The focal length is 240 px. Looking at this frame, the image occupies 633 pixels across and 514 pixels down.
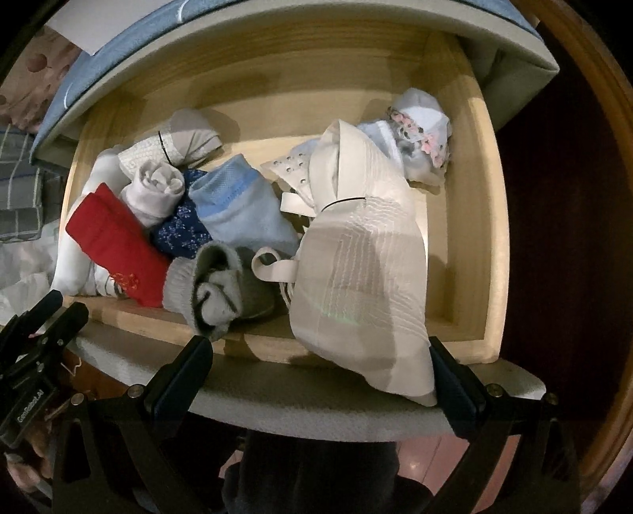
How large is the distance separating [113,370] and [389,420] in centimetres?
14.5

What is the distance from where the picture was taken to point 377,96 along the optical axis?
0.182 meters

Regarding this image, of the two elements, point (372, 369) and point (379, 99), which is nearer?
point (372, 369)

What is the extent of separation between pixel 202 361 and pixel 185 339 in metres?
0.041

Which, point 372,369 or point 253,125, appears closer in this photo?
point 372,369

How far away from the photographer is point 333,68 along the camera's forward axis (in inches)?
7.29

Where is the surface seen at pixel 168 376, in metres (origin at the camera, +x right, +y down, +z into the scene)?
(-0.050, 0.037, 0.068)

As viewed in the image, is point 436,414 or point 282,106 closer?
point 436,414

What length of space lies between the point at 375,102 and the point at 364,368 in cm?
21.8

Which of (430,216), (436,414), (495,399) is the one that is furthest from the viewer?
(430,216)

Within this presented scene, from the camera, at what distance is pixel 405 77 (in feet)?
0.578

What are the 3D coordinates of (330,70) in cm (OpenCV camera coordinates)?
(1.8, -19.9, 18.6)

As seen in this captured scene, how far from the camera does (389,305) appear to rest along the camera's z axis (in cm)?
8.9

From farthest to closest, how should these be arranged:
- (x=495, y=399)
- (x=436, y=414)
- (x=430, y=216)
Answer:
(x=430, y=216) → (x=436, y=414) → (x=495, y=399)

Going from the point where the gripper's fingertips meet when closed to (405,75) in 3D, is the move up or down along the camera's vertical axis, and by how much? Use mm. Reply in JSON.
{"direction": "up", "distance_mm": 231}

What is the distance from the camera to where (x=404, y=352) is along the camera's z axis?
0.273 ft

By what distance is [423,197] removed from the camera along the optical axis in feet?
0.577

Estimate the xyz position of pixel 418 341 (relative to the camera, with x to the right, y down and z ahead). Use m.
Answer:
(0.040, 0.028, 0.084)

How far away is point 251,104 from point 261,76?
39 millimetres

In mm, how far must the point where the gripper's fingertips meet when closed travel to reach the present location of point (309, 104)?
199

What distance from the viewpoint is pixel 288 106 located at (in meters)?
0.194

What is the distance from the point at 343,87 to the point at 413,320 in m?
0.216

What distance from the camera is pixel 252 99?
0.198m

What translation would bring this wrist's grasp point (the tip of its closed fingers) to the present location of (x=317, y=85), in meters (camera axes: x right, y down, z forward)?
(0.003, -0.213, 0.060)

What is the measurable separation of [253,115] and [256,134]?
2.4 cm

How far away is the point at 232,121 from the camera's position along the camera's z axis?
20.1 centimetres

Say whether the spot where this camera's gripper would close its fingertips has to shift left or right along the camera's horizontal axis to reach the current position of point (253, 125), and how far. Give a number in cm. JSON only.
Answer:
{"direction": "left", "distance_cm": 5.8}
